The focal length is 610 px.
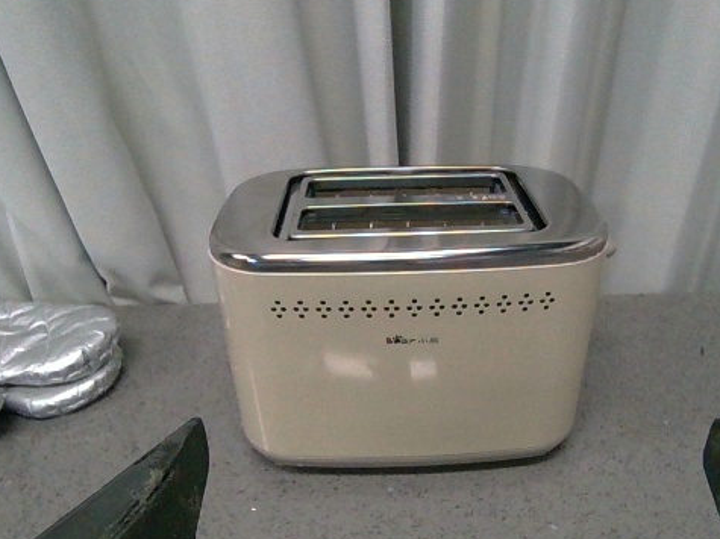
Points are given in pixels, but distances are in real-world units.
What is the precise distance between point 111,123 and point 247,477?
345 millimetres

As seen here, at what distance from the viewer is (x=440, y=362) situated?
14.82 inches

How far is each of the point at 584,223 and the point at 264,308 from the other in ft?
0.67

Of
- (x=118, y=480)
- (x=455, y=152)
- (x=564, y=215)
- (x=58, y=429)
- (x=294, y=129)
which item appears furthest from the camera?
(x=455, y=152)

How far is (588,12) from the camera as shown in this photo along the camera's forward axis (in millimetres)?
518

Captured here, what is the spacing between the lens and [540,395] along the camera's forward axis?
1.292 feet

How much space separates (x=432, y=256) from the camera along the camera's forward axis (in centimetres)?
34.0

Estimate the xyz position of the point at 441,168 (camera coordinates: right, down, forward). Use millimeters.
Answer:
(64, -78, 470)

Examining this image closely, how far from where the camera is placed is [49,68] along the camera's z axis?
1.722ft

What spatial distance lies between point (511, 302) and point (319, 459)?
0.18m

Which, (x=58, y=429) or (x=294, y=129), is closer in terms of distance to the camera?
(x=58, y=429)

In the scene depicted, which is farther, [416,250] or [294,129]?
[294,129]

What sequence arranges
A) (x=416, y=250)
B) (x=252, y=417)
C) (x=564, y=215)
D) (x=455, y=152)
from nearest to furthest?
1. (x=416, y=250)
2. (x=564, y=215)
3. (x=252, y=417)
4. (x=455, y=152)

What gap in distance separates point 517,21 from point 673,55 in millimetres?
146

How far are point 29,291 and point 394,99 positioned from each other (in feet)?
1.43

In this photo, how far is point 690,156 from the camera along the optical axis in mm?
568

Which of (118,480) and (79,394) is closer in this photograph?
(118,480)

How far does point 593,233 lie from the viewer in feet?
1.18

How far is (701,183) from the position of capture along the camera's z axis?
584mm

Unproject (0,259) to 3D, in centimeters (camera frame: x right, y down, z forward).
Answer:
(-37.1, -0.9, 64.3)

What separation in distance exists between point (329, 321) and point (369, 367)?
42mm

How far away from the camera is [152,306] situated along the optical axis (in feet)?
2.15

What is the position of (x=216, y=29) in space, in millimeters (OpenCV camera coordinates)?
(-119, -200, 519)
